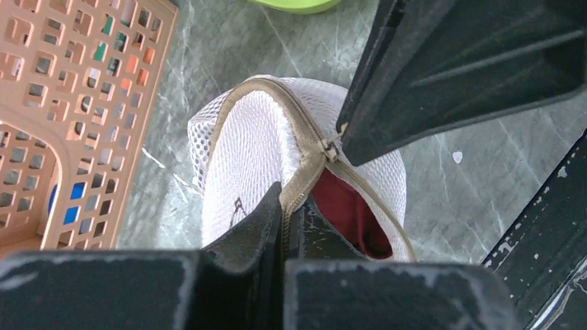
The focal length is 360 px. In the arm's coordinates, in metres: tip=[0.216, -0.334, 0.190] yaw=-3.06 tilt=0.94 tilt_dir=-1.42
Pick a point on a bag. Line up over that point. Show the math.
Bag: at (285, 121)
Going straight down, the gripper lands at: (321, 177)
Error right in the image ≈ -0.003 m
Error up in the image ≈ 0.028 m
Image right, in the arm's axes = (cos(yaw), sin(yaw)) = (cos(-3.06), sin(-3.06)) = (-0.997, -0.082)
Image up, in the arm's axes = (-sin(yaw), cos(yaw)) = (0.082, -0.997)
Move = error right * image right + error up * image up = -0.003 * (-0.997, -0.082) + 0.028 * (0.082, -0.997) = (0.005, -0.028) m
Goal = tip + move = (0.216, -0.334) + (0.005, -0.028) = (0.221, -0.362) m
Distance to move = sqrt(0.005^2 + (-0.028)^2) = 0.028 m
Lined up already (within 0.02 m)? 0.028 >= 0.02, so no
